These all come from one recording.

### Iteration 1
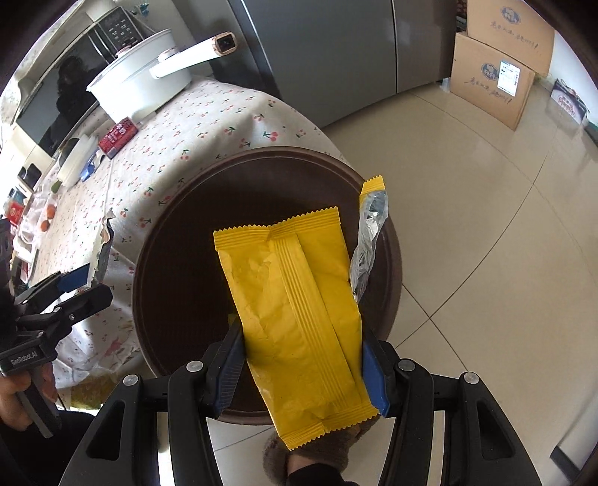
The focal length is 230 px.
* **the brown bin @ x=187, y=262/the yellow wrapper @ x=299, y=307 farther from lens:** the brown bin
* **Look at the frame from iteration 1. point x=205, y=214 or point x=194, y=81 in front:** point x=205, y=214
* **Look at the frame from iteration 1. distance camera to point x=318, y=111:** 0.50 m

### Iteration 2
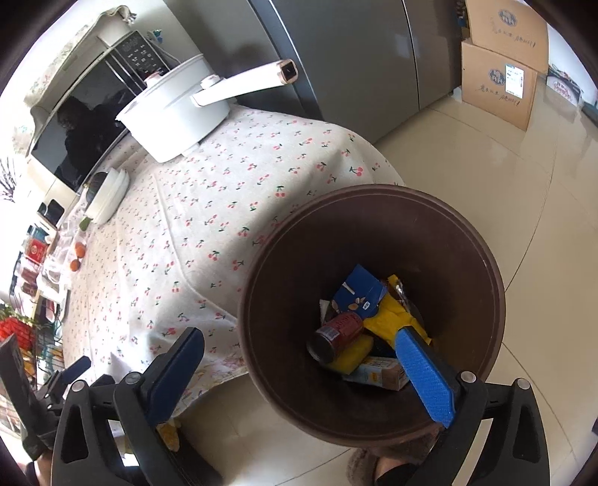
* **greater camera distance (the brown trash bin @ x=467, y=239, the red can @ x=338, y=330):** the red can
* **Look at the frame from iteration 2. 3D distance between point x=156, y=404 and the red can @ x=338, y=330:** 0.30 m
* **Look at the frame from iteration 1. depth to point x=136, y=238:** 0.23 m
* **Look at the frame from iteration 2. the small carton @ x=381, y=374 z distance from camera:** 0.29 m
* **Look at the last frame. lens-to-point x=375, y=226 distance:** 0.27 m
